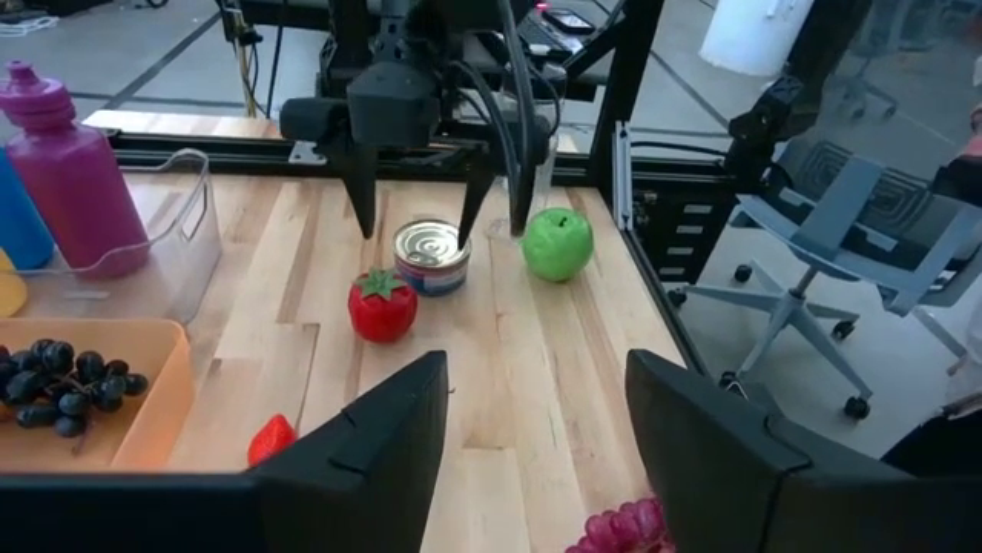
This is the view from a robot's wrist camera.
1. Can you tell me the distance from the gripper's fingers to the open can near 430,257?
42.1 centimeters
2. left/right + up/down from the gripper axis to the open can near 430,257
8.0 centimeters to the left, then 9.9 centimeters down
